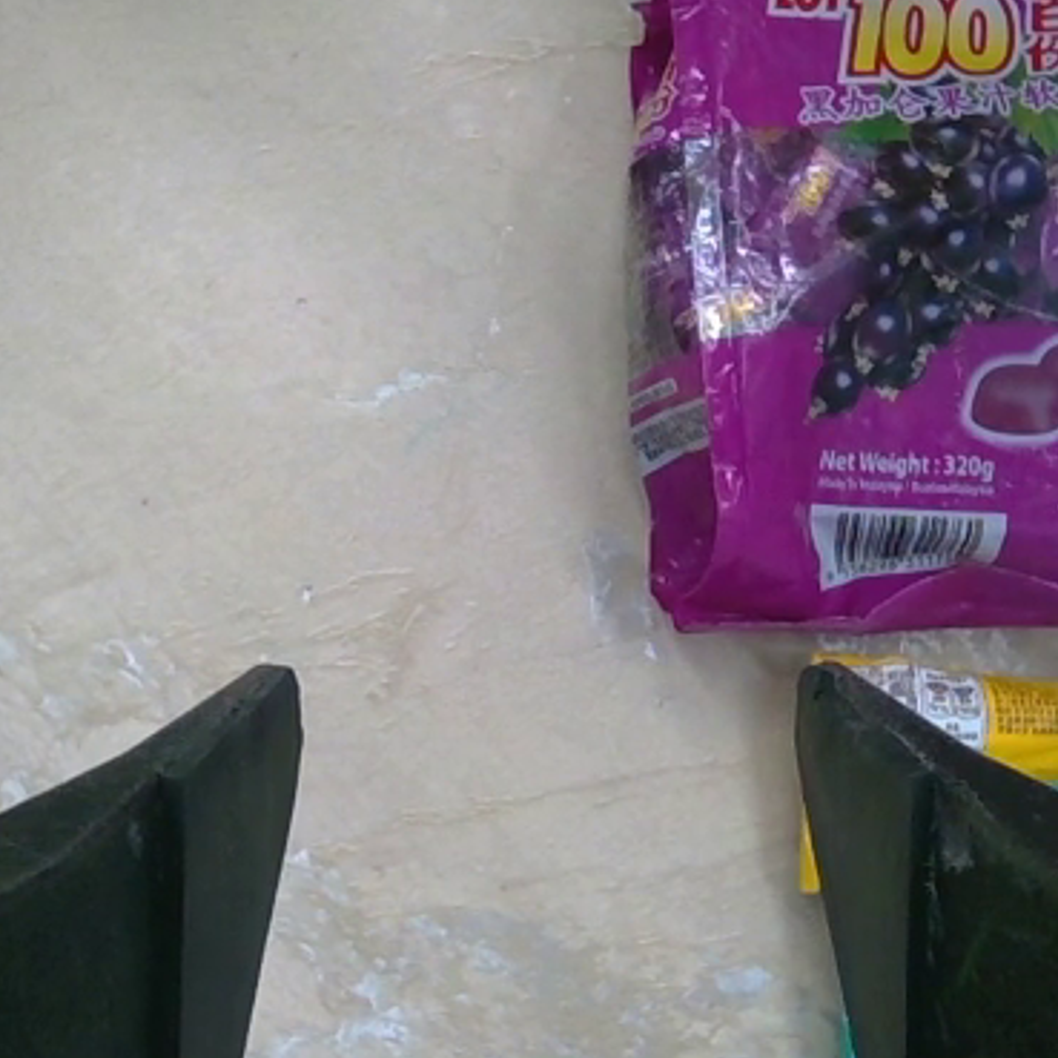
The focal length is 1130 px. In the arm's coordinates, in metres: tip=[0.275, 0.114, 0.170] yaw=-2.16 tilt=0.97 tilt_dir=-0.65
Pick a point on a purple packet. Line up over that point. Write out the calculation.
Purple packet: at (910, 293)
Where the gripper would land: (504, 666)
Offset right in the picture ~ 0.094 m
Offset up in the picture ~ 0.087 m
Picture right, in the arm's axes = (cos(yaw), sin(yaw)) = (cos(-2.16), sin(-2.16)) = (-0.556, -0.831)
Picture up, in the arm's axes = (-sin(yaw), cos(yaw)) = (0.831, -0.556)
Move = offset right * picture right + offset up * picture up = 0.094 * (-0.556, -0.831) + 0.087 * (0.831, -0.556) = (0.020, -0.126) m
Target = tip + move = (0.275, 0.114) + (0.020, -0.126) = (0.295, -0.012) m
Distance to move = sqrt(0.020**2 + (-0.126)**2) = 0.128 m
Lined up before moving (within 0.02 m)? 0.128 >= 0.02, so no
